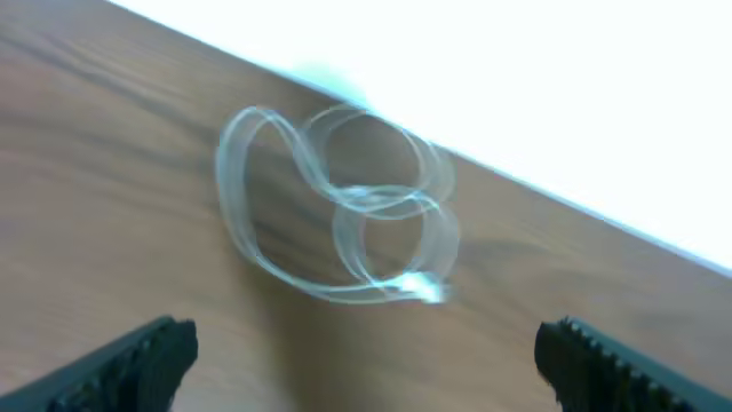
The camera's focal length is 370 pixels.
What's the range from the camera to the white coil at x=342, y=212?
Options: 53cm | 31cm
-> 31cm
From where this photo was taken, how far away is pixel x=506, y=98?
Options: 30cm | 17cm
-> 30cm
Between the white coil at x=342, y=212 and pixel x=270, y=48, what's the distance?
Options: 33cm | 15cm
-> 15cm
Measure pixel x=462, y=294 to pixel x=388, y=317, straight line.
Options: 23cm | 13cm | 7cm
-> 7cm
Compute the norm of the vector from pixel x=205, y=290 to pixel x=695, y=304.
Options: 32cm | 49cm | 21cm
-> 49cm
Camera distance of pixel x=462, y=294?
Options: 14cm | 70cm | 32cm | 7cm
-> 32cm
